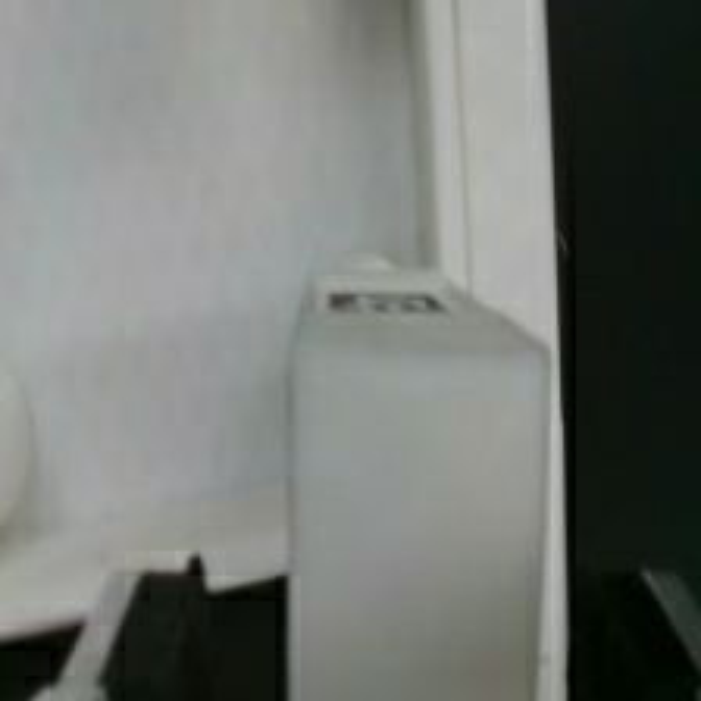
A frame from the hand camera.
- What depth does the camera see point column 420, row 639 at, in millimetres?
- approximately 61mm
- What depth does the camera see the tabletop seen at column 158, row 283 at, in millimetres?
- approximately 145mm
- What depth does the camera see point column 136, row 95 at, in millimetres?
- approximately 139mm
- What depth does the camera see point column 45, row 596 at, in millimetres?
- approximately 127mm
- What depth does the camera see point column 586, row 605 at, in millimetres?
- approximately 78mm
